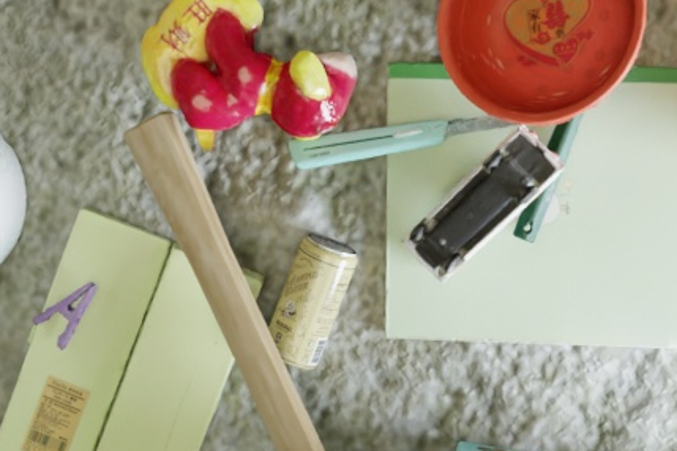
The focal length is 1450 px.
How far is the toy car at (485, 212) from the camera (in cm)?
90.7
